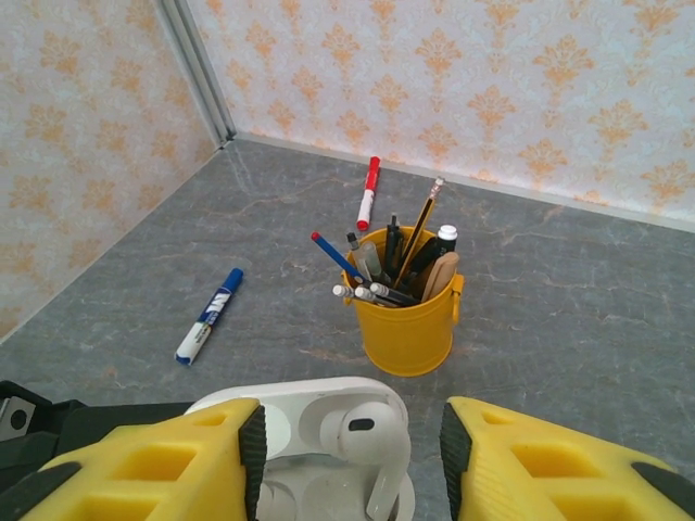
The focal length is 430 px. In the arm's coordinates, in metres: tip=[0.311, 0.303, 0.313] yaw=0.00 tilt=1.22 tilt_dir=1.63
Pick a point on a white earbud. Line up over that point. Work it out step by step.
White earbud: pixel (365, 434)
Going straight down, the gripper lands at: (365, 447)
Offset right in the image ≈ 0.000 m
Offset up in the image ≈ 0.003 m
Image right, in the arm's axes = (cos(yaw), sin(yaw)) = (cos(0.00), sin(0.00)) = (1.000, 0.000)
Image up, in the arm's axes = (-sin(yaw), cos(yaw)) = (0.000, 1.000)
Move = offset right · image right + offset up · image up = 0.000 · (1.000, 0.000) + 0.003 · (0.000, 1.000) = (0.000, 0.003) m
Target = tip + move = (0.311, 0.303) + (0.000, 0.003) = (0.311, 0.306) m
Length of the move = √(0.000² + 0.003²) = 0.003 m
Lined up before the move (within 0.02 m)? 0.003 < 0.02, so yes
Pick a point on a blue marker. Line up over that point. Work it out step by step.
Blue marker: pixel (201, 330)
Going straight down, the gripper lands at: (365, 447)
Offset right in the image ≈ -0.214 m
Offset up in the image ≈ 0.227 m
Image right, in the arm's axes = (cos(yaw), sin(yaw)) = (cos(0.00), sin(0.00)) = (1.000, 0.000)
Image up, in the arm's axes = (-sin(yaw), cos(yaw)) = (0.000, 1.000)
Move = offset right · image right + offset up · image up = -0.214 · (1.000, 0.000) + 0.227 · (0.000, 1.000) = (-0.214, 0.227) m
Target = tip + move = (0.311, 0.303) + (-0.214, 0.227) = (0.097, 0.530) m
Length of the move = √((-0.214)² + 0.227²) = 0.312 m
Lined up before the move (within 0.02 m)? 0.312 ≥ 0.02, so no
